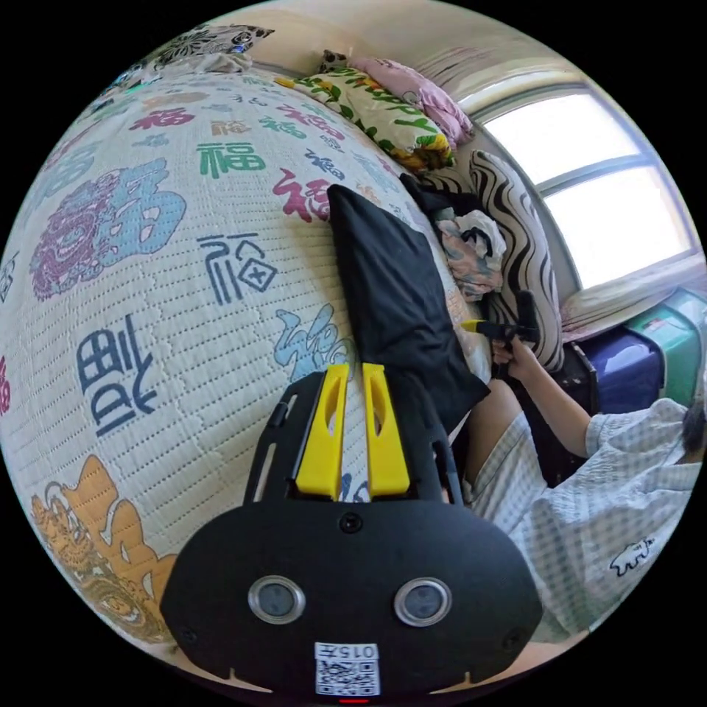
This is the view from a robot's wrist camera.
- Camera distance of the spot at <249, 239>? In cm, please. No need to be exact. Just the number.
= 16
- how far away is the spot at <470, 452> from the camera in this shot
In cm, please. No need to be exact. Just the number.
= 44
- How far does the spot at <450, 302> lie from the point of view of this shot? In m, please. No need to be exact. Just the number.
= 0.44
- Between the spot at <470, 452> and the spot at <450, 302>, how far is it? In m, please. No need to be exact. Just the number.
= 0.37
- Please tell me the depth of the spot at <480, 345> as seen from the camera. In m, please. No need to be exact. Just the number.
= 0.53
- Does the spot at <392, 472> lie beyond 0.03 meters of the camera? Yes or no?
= Yes
